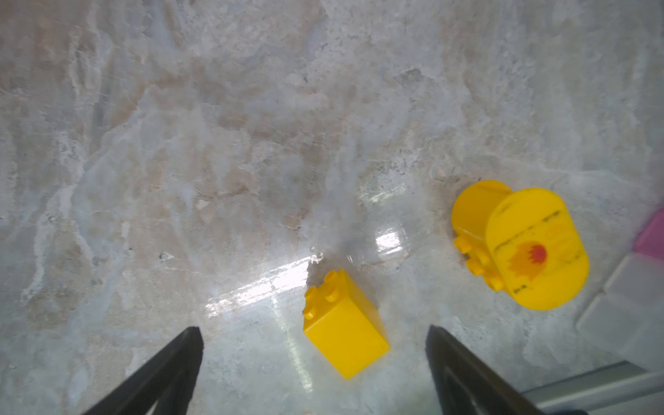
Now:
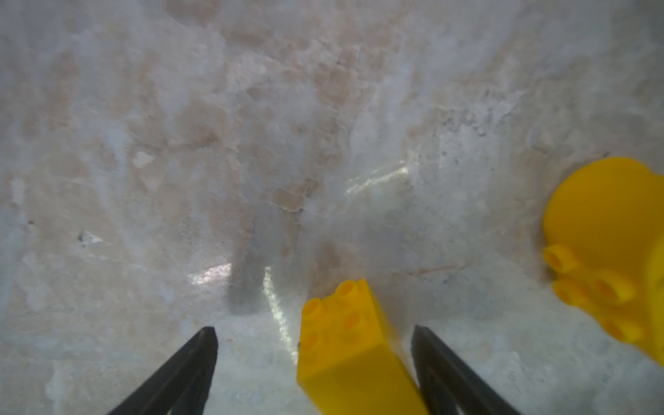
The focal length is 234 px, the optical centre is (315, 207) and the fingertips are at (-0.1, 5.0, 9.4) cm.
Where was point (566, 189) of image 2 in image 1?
[459, 201]
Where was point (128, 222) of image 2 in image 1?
[191, 243]
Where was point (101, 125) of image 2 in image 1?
[178, 186]
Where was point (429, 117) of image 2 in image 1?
[369, 167]
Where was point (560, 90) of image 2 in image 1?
[442, 146]
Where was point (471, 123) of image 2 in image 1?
[395, 168]
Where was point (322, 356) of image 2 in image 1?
[315, 313]
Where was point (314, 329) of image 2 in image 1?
[311, 303]
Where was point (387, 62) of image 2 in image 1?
[341, 139]
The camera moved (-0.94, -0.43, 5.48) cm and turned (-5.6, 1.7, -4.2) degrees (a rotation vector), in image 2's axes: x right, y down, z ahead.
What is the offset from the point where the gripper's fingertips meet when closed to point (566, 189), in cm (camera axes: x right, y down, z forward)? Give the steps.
In image 1: (459, 201)
Lens distortion: small
Without the rotation = (459, 201) rotated by (5.6, -1.7, 4.2) degrees = (451, 189)
Parallax in x = 451 − 566 = -115 px
Pixels from centre = 451 − 315 = 136 px
Depth = (focal length × move right − pixels from centre × move ahead) / parallax = (234 × (-0.94) − 136 × 5.48) / (-115) = (-219.96 − 745.28) / (-115) = -965.24 / (-115) = 8.4 cm
Right of the camera = (x − centre x) × depth / focal length = (566 − 315) × 8.4 / 234 = 9.0 cm
Down from the camera = (y − centre y) × depth / focal length = (189 − 207) × 8.4 / 234 = -0.6 cm
From the fingertips = (right, down, depth) − fingertips = (9.0, -0.6, 8.4) − (-0.1, 5.0, 9.4) = (9.1, -5.6, -1.0) cm
If I closed now, would that point be between the fingertips? no
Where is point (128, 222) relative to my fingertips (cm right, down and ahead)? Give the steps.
In image 1: (191, 243)
Lens distortion: small
Without the rotation = (191, 243) rotated by (5.6, -1.7, 4.2) degrees = (182, 211)
Parallax in x = 182 − 128 = 54 px
Pixels from centre = 182 − 315 = -133 px
Depth = (focal length × move right − pixels from centre × move ahead) / parallax = (234 × (-0.94) − (-133) × 5.48) / 54 = (-219.96 − (-728.84)) / 54 = 508.88 / 54 = 9.4 cm
Right of the camera = (x − centre x) × depth / focal length = (128 − 315) × 9.4 / 234 = -7.5 cm
Down from the camera = (y − centre y) × depth / focal length = (222 − 207) × 9.4 / 234 = 0.6 cm
From the fingertips = (right, down, depth) − fingertips = (-7.5, 0.6, 9.4) − (-0.1, 5.0, 9.4) = (-7.4, -4.4, 0.0) cm
If I closed now, would that point be between the fingertips? no
